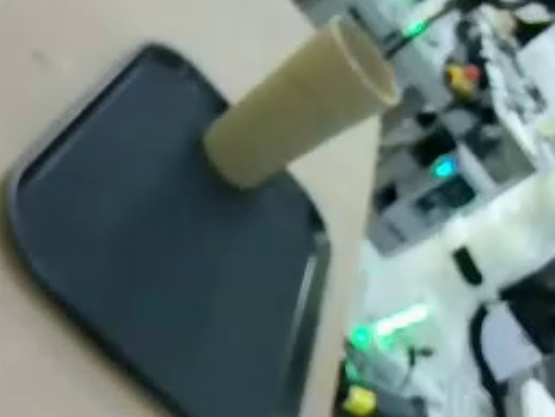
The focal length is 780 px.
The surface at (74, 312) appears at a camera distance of 448 millimeters.
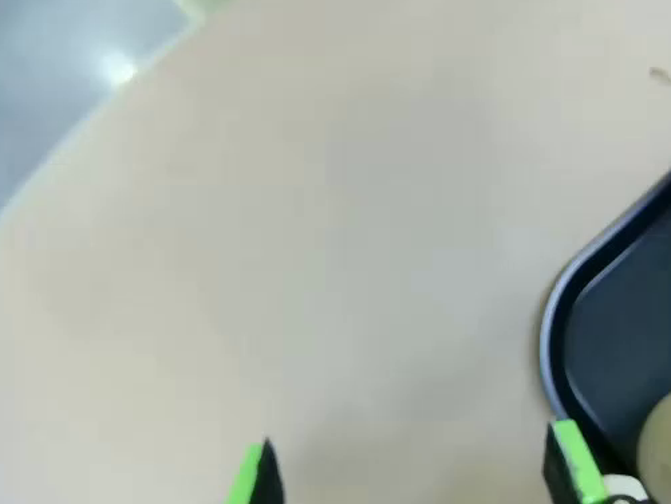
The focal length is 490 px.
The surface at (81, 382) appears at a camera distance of 286 millimeters.
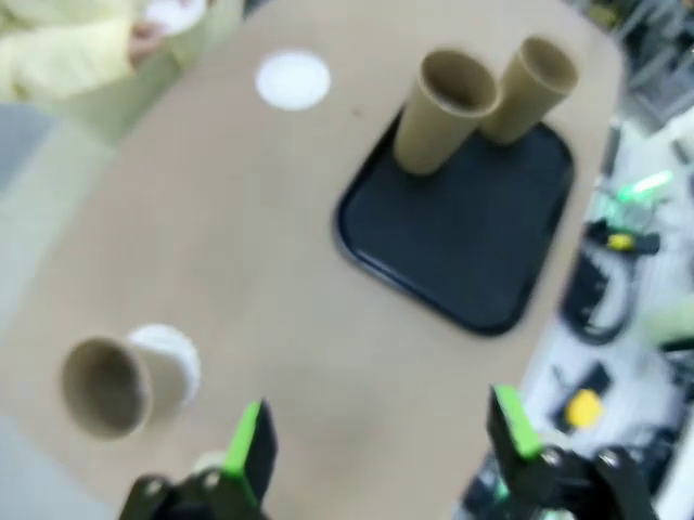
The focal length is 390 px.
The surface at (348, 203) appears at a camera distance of 465 millimeters.
